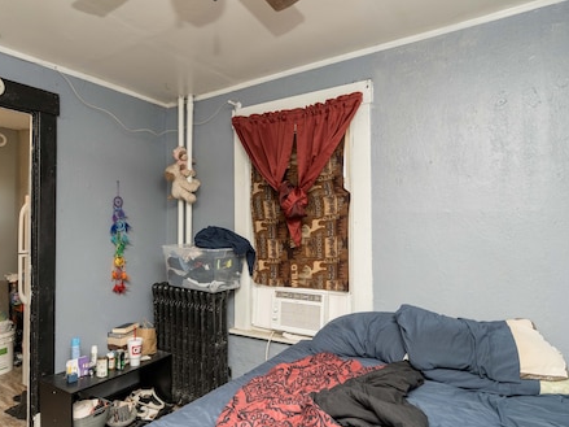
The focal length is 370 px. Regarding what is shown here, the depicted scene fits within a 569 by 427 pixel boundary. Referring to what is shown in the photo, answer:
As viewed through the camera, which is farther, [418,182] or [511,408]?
[418,182]

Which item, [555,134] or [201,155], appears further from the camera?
[201,155]

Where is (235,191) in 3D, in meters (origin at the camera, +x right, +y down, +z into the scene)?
(-0.42, -0.18, 3.05)

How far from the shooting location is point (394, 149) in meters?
2.48

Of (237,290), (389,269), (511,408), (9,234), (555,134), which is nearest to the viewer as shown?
(511,408)

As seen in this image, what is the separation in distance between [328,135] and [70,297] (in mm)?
2166

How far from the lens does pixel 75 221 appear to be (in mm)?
2630

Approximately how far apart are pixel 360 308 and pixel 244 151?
58.8 inches

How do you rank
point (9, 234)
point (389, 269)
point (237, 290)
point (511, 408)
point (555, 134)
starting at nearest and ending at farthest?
point (511, 408), point (555, 134), point (389, 269), point (237, 290), point (9, 234)

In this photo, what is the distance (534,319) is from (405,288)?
0.65 m

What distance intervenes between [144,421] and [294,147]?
2275 millimetres

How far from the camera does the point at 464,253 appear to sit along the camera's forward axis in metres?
2.27

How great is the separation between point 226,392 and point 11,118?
12.2 feet

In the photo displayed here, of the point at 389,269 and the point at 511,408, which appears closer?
the point at 511,408

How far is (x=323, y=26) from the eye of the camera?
223 centimetres

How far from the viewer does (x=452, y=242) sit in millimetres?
2300

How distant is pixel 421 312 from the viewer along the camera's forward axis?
84.1 inches

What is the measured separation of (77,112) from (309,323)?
2.31 m

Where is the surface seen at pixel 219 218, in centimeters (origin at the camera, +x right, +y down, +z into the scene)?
(-56, 4, 315)

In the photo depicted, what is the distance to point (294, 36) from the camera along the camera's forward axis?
92.3 inches

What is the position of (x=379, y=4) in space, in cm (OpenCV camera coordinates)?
(49, -111, 206)

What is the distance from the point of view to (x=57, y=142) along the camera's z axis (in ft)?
8.27

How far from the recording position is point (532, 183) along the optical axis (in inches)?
83.8
